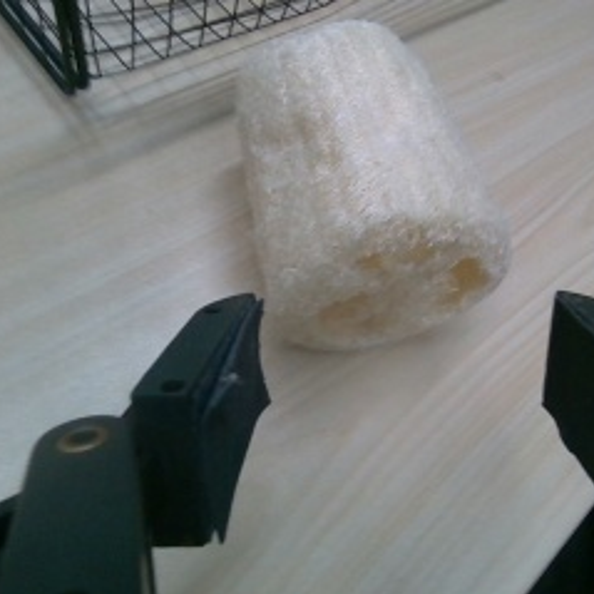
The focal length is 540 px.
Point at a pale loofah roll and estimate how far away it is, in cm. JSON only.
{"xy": [381, 229], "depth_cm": 11.6}
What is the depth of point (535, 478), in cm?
17.9
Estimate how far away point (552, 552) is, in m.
0.169
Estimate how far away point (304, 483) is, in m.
0.154
